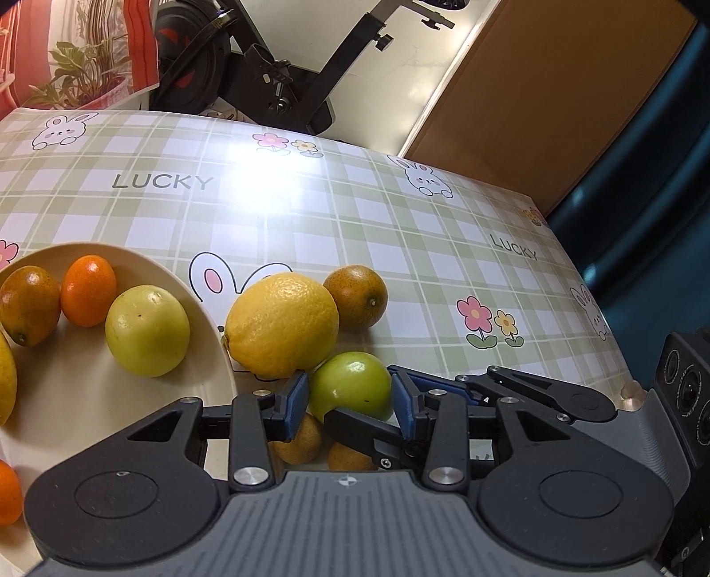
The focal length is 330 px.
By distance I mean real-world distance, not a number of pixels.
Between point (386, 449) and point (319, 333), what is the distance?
0.064 m

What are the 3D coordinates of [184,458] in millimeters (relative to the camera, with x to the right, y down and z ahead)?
(-36, 35, 61)

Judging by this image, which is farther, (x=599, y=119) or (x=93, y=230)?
(x=599, y=119)

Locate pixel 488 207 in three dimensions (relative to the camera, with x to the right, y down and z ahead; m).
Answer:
(0.200, -0.131, 0.430)

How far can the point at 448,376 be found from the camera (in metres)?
0.235

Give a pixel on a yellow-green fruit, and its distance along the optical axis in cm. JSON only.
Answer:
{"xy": [147, 331], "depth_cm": 13.0}

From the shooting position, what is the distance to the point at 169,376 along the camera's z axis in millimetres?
157

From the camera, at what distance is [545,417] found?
0.257 feet

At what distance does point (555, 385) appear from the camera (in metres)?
0.163

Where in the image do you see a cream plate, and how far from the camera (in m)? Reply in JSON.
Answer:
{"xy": [89, 400], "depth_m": 0.131}

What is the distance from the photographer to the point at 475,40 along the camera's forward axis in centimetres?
39.7

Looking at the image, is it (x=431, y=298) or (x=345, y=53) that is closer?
(x=431, y=298)

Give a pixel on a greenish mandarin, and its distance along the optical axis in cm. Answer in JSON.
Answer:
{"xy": [357, 298], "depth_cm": 19.7}

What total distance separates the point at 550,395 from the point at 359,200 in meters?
0.245

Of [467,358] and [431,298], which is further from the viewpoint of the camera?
[431,298]

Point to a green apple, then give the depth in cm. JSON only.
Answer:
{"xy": [351, 384], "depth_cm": 15.1}

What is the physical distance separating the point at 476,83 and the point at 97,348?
61.8 centimetres

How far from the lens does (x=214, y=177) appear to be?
0.265 metres

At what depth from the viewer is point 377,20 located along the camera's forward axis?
61.6 centimetres

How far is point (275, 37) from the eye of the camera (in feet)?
3.007

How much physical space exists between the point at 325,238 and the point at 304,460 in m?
0.175

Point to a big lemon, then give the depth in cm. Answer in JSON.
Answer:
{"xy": [282, 324], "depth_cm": 15.3}
